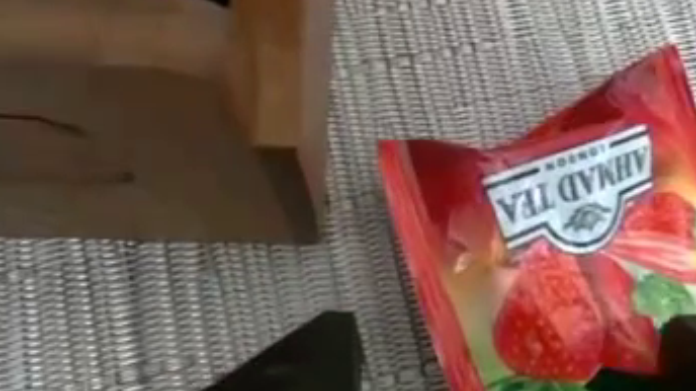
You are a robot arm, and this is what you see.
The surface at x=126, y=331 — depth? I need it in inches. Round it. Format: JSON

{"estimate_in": 6}

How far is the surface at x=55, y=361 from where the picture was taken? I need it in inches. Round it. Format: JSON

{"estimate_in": 6}

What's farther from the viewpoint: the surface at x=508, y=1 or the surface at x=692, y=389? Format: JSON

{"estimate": "surface at x=508, y=1"}

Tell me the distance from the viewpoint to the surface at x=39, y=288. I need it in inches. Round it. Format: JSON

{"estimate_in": 6}

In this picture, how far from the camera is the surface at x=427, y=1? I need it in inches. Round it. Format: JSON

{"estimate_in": 6}

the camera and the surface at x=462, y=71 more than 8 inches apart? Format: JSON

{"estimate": false}

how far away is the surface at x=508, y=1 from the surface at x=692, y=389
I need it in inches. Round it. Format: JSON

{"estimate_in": 4}

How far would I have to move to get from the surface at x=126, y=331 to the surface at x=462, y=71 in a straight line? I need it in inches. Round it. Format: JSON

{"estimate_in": 4}

